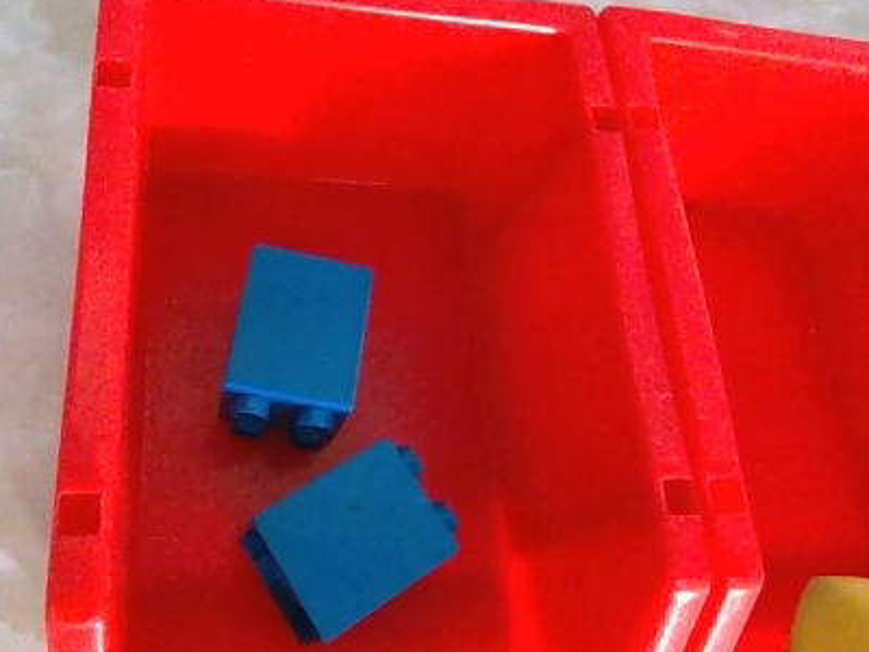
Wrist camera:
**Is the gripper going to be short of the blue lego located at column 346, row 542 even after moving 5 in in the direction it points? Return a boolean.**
false

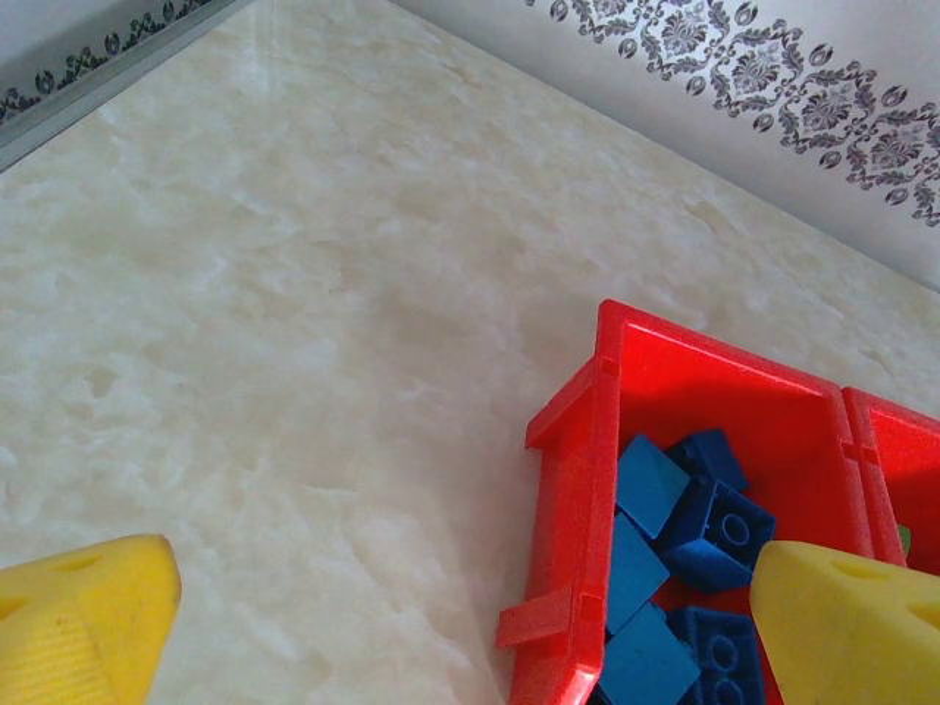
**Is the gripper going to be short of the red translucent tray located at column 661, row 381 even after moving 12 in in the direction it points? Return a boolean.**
false

